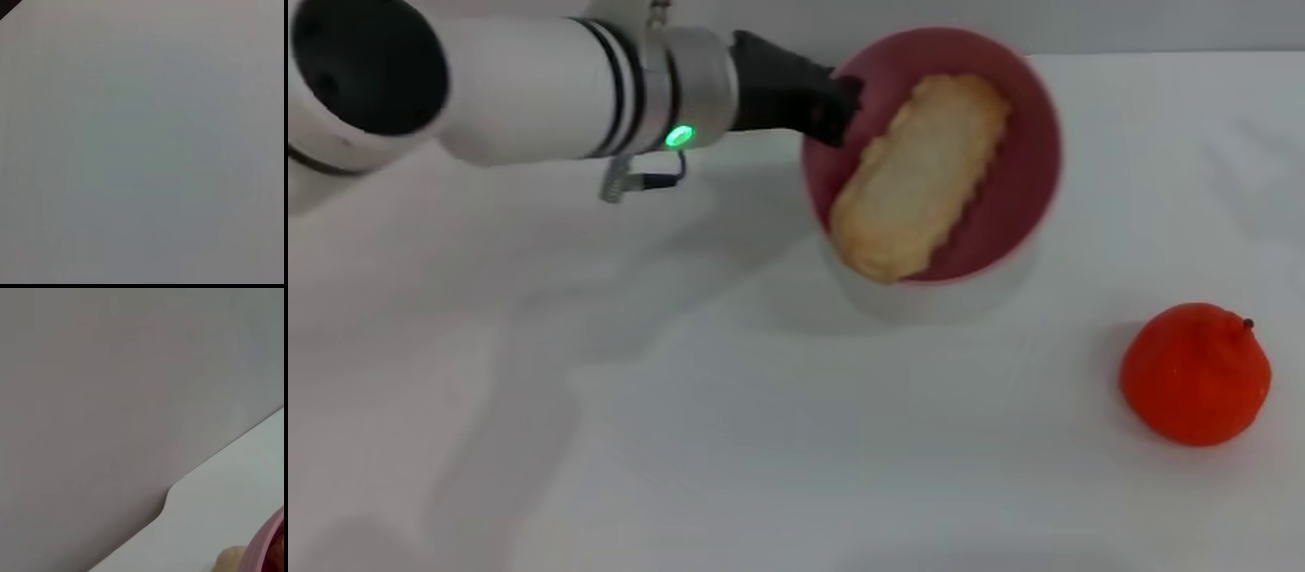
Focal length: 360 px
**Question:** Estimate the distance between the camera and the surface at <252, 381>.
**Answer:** The camera's distance to the surface at <252, 381> comes out to 48.6 cm.

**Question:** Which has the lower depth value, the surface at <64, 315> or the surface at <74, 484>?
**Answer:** Depth-wise, of the surface at <64, 315> and the surface at <74, 484>, the nearer is the surface at <64, 315>.

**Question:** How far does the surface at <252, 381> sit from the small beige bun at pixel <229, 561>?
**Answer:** The vector from the small beige bun at pixel <229, 561> to the surface at <252, 381> has a length of 26.9 cm.

